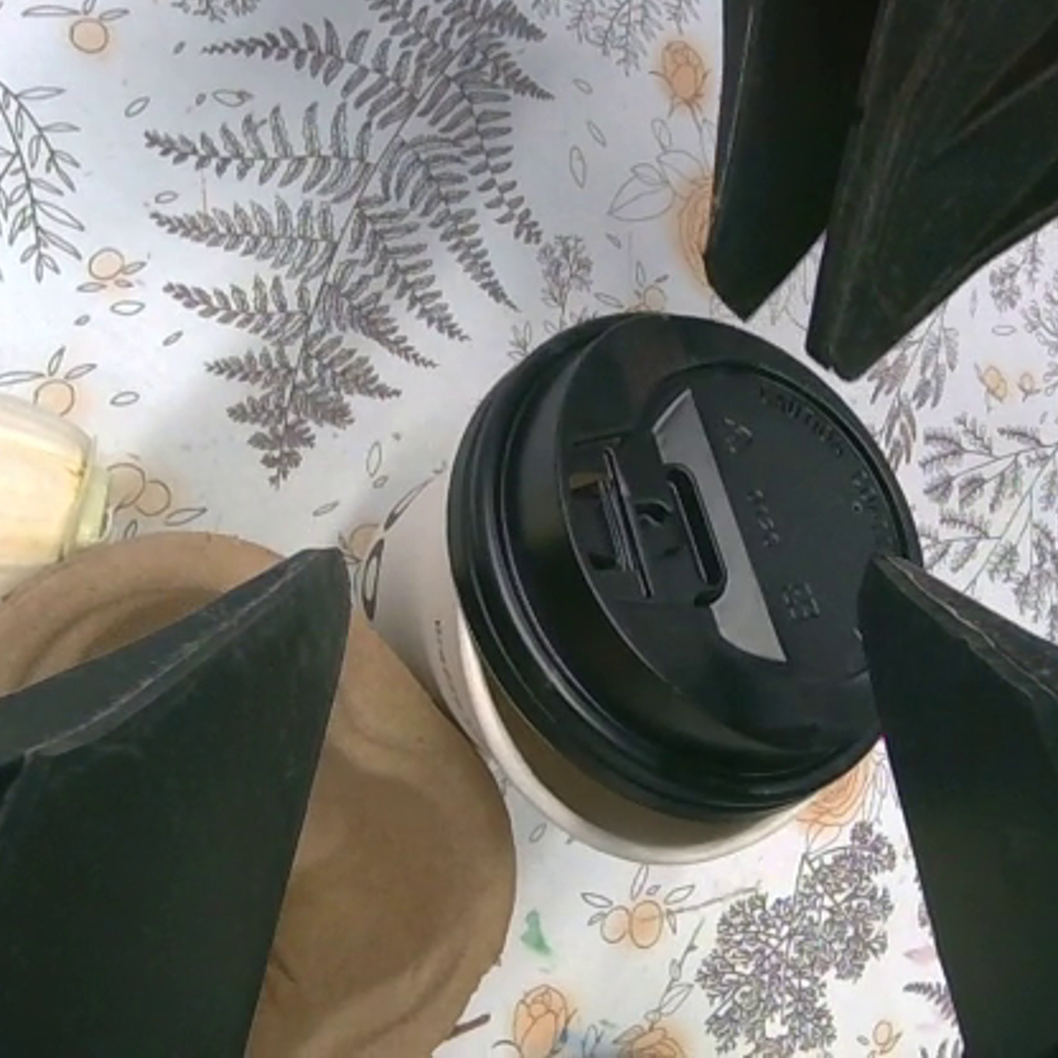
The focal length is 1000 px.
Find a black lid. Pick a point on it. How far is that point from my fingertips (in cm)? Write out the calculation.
Where the fingertips would meet: pixel (604, 577), depth ≈ 14.9 cm
Black lid: pixel (675, 509), depth ≈ 16.2 cm
Forward = object depth − fingertip depth = 16.2 − 14.9 = 1.3 cm
Right of the fingertips ≈ 1.1 cm
Down from the fingertips ≈ -0.9 cm
Distance = √(forward² + right² + down²) = √(1.3² + 1.1² + (-0.9)²) = 1.9 cm
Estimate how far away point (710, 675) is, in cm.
15.3
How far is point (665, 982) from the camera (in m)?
0.28
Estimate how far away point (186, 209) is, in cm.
24.3
